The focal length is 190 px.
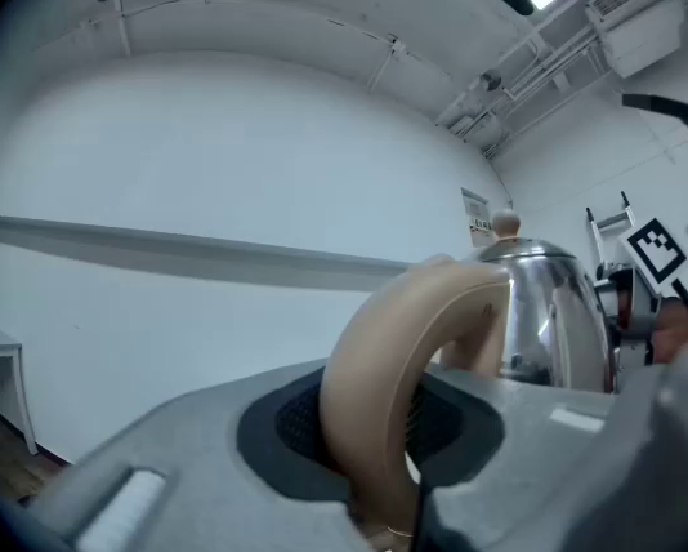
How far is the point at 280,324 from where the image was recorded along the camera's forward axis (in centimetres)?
89.2

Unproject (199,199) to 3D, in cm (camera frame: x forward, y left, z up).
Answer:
(71.7, 63.2, 31.9)

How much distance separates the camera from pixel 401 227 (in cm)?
104.2

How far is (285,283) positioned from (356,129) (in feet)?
3.51

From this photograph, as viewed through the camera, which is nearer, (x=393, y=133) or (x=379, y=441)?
(x=379, y=441)

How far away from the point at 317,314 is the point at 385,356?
0.91m

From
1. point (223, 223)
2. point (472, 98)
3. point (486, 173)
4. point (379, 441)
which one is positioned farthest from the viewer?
point (486, 173)

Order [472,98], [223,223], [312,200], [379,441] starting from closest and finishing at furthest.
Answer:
[379,441] → [223,223] → [312,200] → [472,98]

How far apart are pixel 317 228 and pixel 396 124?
46.57 inches

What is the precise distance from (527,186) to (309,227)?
7.741 ft

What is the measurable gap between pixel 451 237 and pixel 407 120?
3.671 feet

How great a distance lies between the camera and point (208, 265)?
833 mm

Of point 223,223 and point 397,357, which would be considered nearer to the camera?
point 397,357

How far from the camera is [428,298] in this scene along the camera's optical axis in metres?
0.08

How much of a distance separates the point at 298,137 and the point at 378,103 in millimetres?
894

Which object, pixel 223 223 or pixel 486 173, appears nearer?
pixel 223 223

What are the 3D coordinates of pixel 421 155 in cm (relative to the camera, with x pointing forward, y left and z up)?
(127.4, -58.8, 94.0)

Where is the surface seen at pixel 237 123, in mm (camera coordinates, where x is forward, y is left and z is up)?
(830, 601, 811)

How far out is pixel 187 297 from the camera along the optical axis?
0.78 meters

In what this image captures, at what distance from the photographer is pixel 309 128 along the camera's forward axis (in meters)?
0.97

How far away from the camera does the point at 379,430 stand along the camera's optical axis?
69 millimetres

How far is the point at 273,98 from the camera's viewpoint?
93.1 centimetres

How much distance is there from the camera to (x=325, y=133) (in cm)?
100.0
